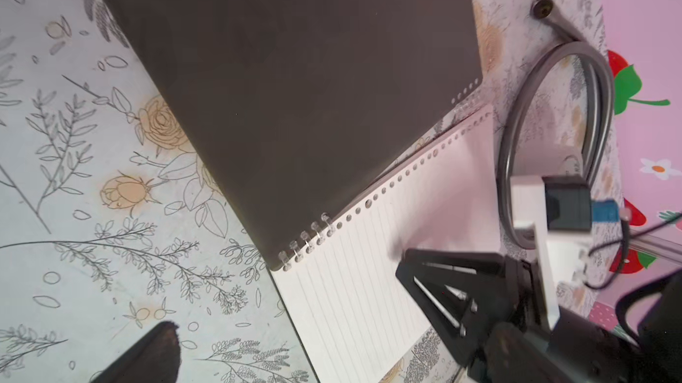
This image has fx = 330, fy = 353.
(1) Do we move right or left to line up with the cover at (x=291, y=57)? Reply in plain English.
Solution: In the photo, the cover at (x=291, y=57) is found to the left of the gripper.
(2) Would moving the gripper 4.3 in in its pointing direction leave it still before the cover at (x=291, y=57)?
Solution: Yep.
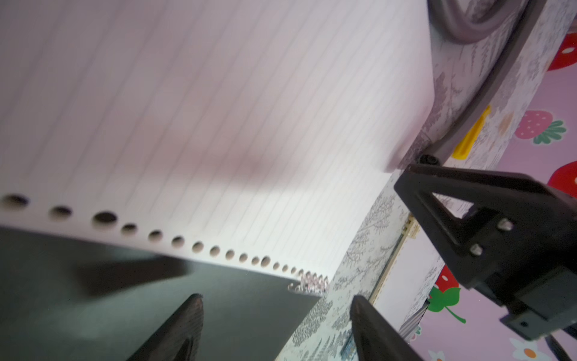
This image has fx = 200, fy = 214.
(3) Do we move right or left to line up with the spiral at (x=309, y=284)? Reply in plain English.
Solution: In the photo, the spiral at (x=309, y=284) is found to the right of the gripper.
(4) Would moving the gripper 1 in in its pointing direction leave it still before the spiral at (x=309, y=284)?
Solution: Yep.
